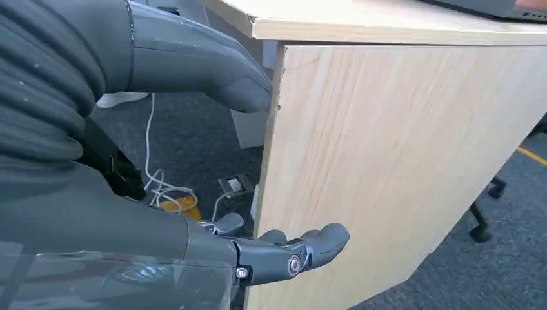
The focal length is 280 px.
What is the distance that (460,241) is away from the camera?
3.413 feet

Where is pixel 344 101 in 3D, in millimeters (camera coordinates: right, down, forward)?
(71, -56, 279)

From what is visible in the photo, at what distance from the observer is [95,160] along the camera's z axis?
1.392 feet

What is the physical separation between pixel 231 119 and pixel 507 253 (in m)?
1.324

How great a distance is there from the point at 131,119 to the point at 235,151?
0.528m

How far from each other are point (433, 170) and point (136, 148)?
1083mm

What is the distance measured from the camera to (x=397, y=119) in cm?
33.8

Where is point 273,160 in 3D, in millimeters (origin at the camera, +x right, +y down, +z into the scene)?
(-1, 4, 286)

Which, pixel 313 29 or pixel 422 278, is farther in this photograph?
pixel 422 278

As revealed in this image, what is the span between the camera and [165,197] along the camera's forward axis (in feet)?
3.131

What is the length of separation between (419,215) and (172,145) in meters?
0.996

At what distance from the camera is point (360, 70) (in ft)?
0.866

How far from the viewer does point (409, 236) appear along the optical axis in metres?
0.615

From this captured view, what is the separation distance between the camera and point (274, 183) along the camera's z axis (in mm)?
309

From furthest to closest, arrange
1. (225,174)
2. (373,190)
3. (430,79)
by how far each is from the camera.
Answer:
(225,174), (373,190), (430,79)

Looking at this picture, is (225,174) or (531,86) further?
(225,174)

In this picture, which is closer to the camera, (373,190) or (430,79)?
(430,79)

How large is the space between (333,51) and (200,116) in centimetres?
130.6

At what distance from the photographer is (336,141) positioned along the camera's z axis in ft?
1.022

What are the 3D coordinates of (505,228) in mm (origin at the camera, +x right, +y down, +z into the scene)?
(959, 298, 1144)

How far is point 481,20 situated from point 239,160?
3.169 ft

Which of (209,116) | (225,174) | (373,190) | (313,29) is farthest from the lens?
(209,116)

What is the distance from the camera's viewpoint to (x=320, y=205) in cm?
37.9
